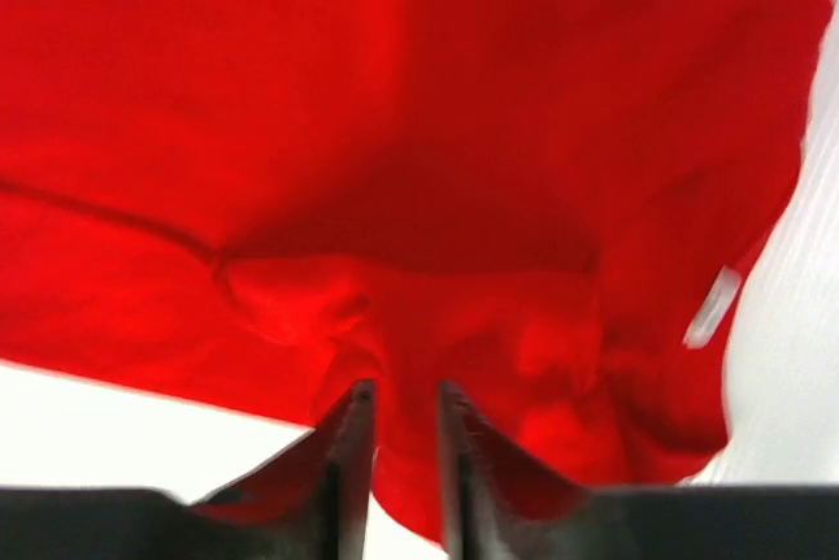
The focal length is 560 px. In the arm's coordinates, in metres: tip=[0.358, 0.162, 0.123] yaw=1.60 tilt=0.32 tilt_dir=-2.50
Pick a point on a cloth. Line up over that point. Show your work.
Cloth: pixel (372, 156)
Going straight down, the gripper lands at: (459, 203)
Offset right in the picture ≈ -0.038 m
Offset up in the picture ≈ 0.019 m
Picture right, in the arm's axes = (cos(yaw), sin(yaw)) = (cos(1.60), sin(1.60)) = (-0.029, 1.000)
Picture up, in the arm's axes = (-sin(yaw), cos(yaw)) = (-1.000, -0.029)
Move = offset right × picture right + offset up × picture up = -0.038 × (-0.029, 1.000) + 0.019 × (-1.000, -0.029) = (-0.018, -0.039) m
Target = tip + move = (0.358, 0.162) + (-0.018, -0.039) = (0.340, 0.123) m
Distance to move = √((-0.018)² + (-0.039)²) = 0.043 m
Lined up before moving (within 0.02 m)? 0.043 ≥ 0.02, so no
